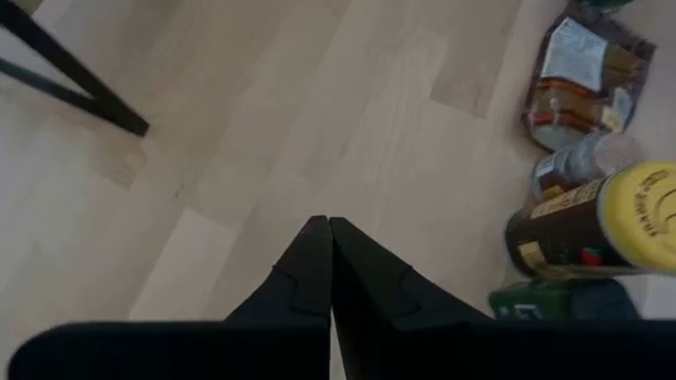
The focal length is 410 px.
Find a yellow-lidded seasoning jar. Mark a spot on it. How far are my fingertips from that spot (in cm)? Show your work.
Where the fingertips would meet: pixel (332, 238), depth ~ 11.0 cm
Yellow-lidded seasoning jar: pixel (612, 230), depth ~ 17.5 cm
Forward = object depth - fingertip depth = 17.5 - 11.0 = 6.5 cm
Right of the fingertips ~ 12.7 cm
Down from the fingertips ~ 0.8 cm
Straight-line distance = sqrt(forward**2 + right**2 + down**2) = sqrt(6.5**2 + 12.7**2 + 0.8**2) = 14.3 cm
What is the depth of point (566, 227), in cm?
20.6
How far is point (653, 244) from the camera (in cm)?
16.5
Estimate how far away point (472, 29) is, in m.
0.324
